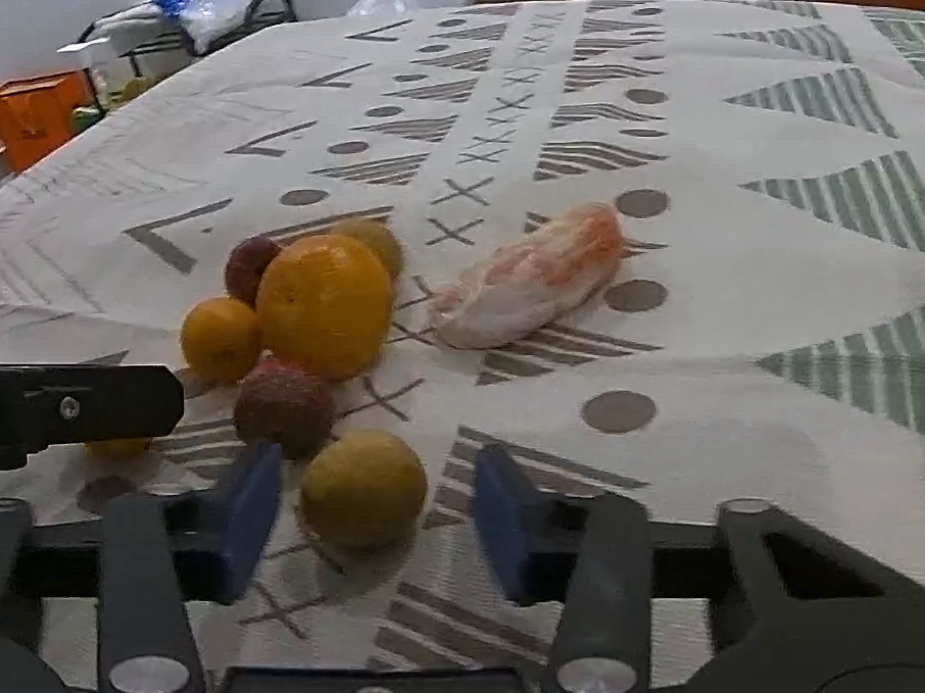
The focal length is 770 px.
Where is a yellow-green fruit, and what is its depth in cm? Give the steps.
Pixel: (367, 483)
Opposite edges: (320, 536), (410, 447)
Span in pixels = sqrt((410 - 320)^2 + (536 - 447)^2) = 127 px
Physical span ≈ 2.7 cm
Depth = focal length * physical span / span in pixels = 770 * 2.7 / 127 = 16.4 cm
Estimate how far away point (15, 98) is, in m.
2.308
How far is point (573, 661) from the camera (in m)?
0.059
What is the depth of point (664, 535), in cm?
8.7
